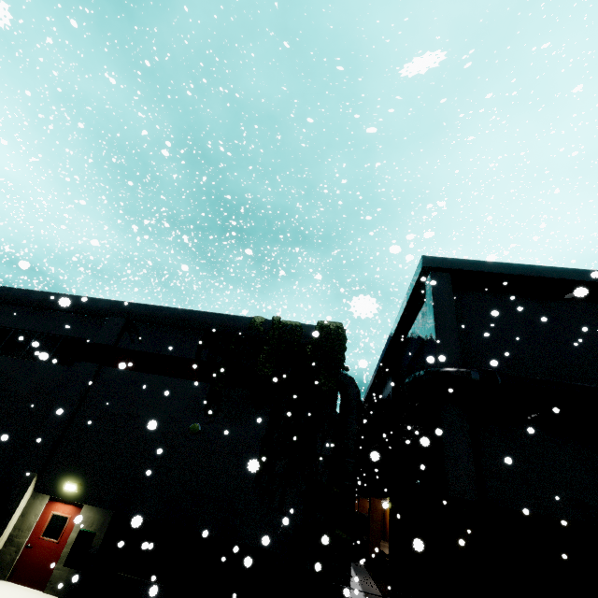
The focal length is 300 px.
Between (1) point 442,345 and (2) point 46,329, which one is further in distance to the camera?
(2) point 46,329

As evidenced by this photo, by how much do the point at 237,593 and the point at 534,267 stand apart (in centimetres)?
1840

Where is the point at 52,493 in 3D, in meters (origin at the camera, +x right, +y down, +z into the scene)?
(-9.29, 7.35, 11.28)

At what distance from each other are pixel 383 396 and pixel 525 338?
17.2 metres

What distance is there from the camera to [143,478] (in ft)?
37.3

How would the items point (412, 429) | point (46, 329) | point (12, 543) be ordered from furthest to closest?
point (412, 429) → point (46, 329) → point (12, 543)

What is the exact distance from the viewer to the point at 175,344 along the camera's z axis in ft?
47.4

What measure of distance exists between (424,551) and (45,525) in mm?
15306

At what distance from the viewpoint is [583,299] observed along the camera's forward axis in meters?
14.8

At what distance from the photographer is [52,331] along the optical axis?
15.3 m

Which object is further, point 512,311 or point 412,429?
point 412,429

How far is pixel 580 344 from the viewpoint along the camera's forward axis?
44.3ft

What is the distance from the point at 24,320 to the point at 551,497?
971 inches

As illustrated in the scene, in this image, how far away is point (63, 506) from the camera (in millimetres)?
11062

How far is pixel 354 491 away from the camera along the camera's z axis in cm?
1177

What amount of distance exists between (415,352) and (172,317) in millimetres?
14466

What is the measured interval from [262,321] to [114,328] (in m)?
7.43

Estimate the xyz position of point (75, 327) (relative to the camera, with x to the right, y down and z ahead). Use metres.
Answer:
(-11.50, 1.46, 15.36)

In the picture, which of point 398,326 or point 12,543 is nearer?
point 12,543

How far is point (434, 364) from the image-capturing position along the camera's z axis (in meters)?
13.4

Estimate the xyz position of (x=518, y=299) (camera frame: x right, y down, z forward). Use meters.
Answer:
(10.99, 0.02, 14.99)

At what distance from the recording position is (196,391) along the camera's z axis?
42.9 ft

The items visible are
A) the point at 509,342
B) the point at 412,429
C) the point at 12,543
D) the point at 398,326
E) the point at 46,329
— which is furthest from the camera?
the point at 398,326
